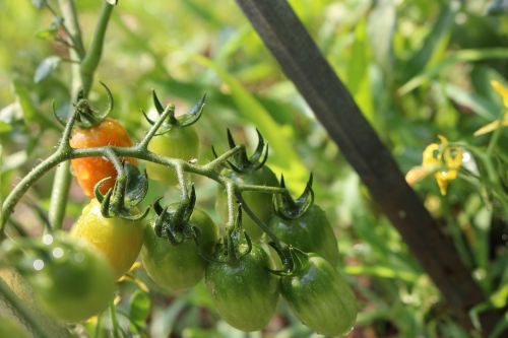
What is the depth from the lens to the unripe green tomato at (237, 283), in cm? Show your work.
Edges: (235, 260), (263, 328)
Real size across the view ≈ 2.6 cm
Size in pixels = sqrt((263 - 235)^2 + (328 - 260)^2) = 74 px
Focal length ≈ 1160 px
Distance from the camera = focal length * real size / size in pixels = 1160 * 2.6 / 74 = 40.8 cm
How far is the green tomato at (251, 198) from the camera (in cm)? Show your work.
Edges: (257, 170), (256, 240)
Real size across the view ≈ 2.7 cm
Size in pixels = sqrt((257 - 256)^2 + (240 - 170)^2) = 70 px
Distance from the camera = focal length * real size / size in pixels = 1160 * 2.7 / 70 = 44.7 cm
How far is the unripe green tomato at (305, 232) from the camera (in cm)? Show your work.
Edges: (269, 223), (340, 256)
Real size across the view ≈ 2.9 cm
Size in pixels = sqrt((340 - 269)^2 + (256 - 223)^2) = 78 px
Distance from the camera = focal length * real size / size in pixels = 1160 * 2.9 / 78 = 43.1 cm
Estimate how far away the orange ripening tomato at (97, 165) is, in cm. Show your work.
Edges: (103, 119), (103, 194)
Real size across the view ≈ 2.8 cm
Size in pixels = 194 - 119 = 75 px
Distance from the camera = focal length * real size / size in pixels = 1160 * 2.8 / 75 = 43.3 cm
